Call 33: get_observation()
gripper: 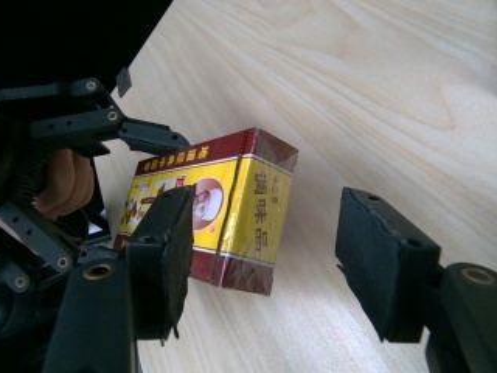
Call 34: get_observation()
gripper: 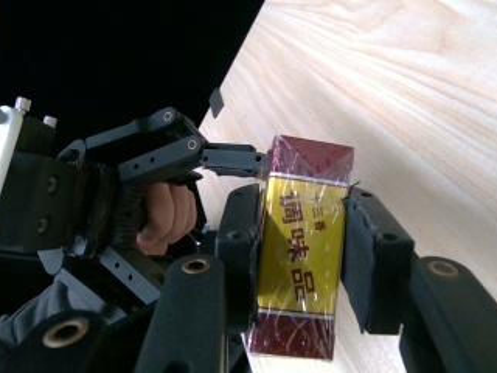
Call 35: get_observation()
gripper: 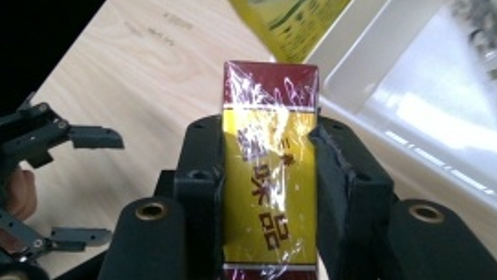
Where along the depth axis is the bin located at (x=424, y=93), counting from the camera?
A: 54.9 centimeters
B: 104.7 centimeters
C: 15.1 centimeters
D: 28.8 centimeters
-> D: 28.8 centimeters
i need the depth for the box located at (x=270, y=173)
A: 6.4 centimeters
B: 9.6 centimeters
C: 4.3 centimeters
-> B: 9.6 centimeters
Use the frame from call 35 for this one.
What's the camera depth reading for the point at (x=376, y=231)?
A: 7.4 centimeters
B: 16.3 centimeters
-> A: 7.4 centimeters
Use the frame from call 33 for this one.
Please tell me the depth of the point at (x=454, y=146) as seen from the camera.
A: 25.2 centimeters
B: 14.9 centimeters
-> B: 14.9 centimeters
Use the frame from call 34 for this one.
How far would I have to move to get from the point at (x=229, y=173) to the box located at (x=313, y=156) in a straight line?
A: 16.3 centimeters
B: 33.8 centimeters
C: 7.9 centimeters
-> C: 7.9 centimeters
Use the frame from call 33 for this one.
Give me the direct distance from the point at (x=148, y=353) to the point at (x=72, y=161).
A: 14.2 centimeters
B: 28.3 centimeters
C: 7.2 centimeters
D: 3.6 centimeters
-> A: 14.2 centimeters
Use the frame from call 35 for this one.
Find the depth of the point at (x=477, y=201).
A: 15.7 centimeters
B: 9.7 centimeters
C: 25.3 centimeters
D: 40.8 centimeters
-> C: 25.3 centimeters
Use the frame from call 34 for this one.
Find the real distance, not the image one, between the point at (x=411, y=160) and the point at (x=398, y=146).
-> 1.3 centimeters
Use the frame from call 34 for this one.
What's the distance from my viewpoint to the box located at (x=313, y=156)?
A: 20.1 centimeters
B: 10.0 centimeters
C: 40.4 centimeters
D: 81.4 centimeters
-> B: 10.0 centimeters
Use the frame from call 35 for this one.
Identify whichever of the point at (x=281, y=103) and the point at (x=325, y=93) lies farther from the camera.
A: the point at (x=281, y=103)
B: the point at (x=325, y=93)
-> B: the point at (x=325, y=93)
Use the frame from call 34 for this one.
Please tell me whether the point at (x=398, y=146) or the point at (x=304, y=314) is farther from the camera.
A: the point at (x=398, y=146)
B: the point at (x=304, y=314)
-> A: the point at (x=398, y=146)
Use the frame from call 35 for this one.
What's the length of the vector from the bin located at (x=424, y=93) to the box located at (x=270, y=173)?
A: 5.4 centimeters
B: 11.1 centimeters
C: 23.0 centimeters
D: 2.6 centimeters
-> C: 23.0 centimeters
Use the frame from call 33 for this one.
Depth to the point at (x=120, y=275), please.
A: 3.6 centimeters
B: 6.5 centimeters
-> B: 6.5 centimeters
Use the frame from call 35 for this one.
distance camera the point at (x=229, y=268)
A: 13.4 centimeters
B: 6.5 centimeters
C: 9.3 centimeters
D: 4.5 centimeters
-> C: 9.3 centimeters
